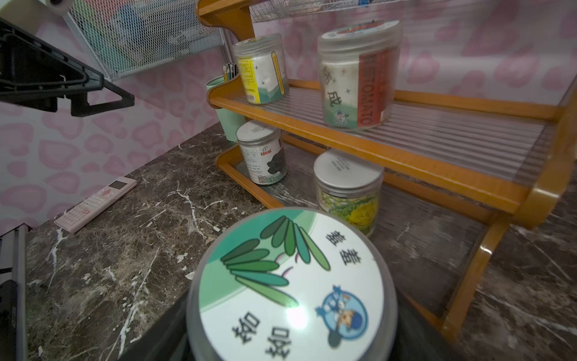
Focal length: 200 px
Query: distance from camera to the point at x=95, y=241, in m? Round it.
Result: 0.42 m.
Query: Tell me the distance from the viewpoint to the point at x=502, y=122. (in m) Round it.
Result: 0.20 m.
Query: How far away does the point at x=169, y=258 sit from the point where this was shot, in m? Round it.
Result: 0.35 m.
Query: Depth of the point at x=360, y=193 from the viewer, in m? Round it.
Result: 0.23 m.
